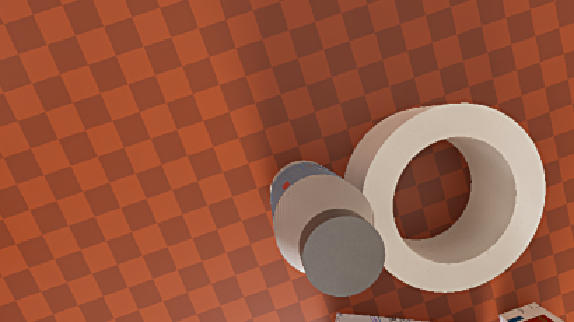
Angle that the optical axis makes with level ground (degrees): 84°
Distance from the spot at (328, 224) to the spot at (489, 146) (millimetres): 140mm
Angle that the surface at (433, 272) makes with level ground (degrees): 0°
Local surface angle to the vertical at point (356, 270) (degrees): 90°
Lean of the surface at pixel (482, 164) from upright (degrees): 0°
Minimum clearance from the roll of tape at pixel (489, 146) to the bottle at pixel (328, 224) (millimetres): 5mm
